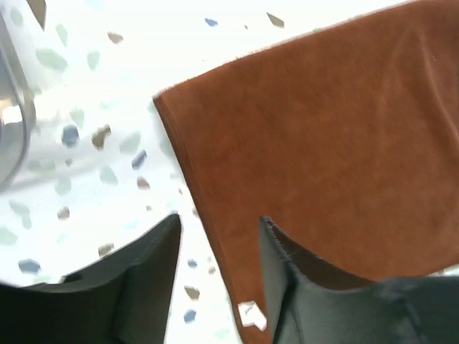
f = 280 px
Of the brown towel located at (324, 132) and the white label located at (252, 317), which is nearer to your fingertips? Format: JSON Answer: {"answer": "brown towel"}
